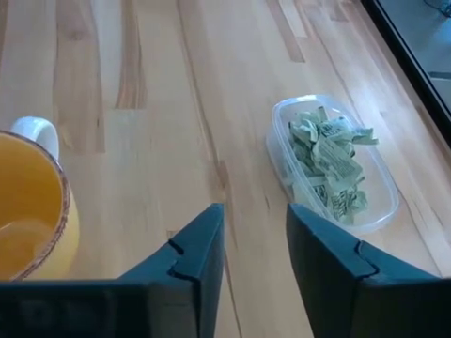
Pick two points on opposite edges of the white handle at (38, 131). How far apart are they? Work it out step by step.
True size: about 3.2 cm
Endpoints: (18, 119), (58, 144)
Size in the image = sqrt((58 - 18)^2 + (144 - 119)^2) = 47 px
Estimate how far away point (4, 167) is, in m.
0.168
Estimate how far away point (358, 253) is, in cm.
7.0
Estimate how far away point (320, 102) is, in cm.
33.0
